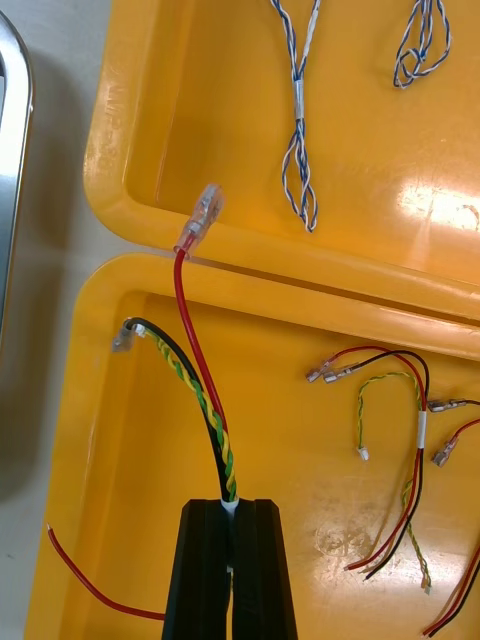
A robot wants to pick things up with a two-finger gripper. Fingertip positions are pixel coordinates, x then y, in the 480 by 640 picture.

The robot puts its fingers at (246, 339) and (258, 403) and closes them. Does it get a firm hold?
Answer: No

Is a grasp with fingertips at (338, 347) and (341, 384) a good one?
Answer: Yes

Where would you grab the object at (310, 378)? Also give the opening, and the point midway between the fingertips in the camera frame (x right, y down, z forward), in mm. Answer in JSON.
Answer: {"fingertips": [[332, 338], [346, 388]], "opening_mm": 32, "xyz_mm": [63, 26, 231]}

